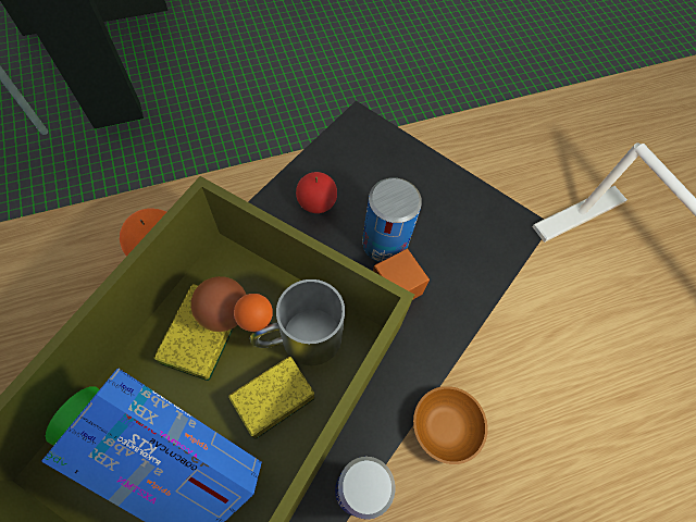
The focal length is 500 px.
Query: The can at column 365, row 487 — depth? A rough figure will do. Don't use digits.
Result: Forty-six centimetres.
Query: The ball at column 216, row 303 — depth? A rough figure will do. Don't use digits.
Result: Fifty-seven centimetres.
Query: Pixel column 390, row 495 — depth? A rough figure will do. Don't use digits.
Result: Forty-five centimetres.
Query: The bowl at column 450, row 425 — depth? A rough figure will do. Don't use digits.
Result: Sixty-one centimetres.
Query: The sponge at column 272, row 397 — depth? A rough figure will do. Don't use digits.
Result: Fifty-eight centimetres.
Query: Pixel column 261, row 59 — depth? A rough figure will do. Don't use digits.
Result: Two hundred sixteen centimetres.
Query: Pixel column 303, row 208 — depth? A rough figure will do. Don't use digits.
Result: Seventy-one centimetres.
